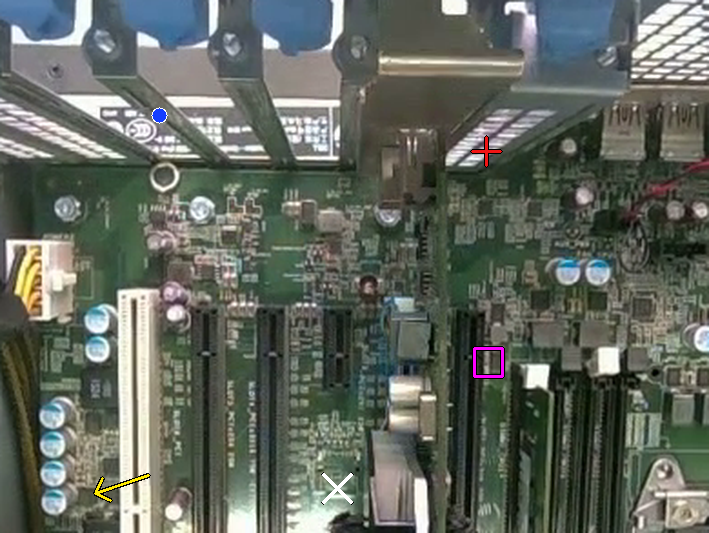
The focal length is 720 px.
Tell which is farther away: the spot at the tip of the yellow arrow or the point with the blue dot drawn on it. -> The spot at the tip of the yellow arrow.
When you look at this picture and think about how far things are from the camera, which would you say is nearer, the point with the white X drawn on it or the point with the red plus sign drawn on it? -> The point with the red plus sign drawn on it.
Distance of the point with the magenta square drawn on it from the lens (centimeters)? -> 22.8 cm.
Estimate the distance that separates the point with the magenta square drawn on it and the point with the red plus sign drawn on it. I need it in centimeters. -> 7.3 cm.
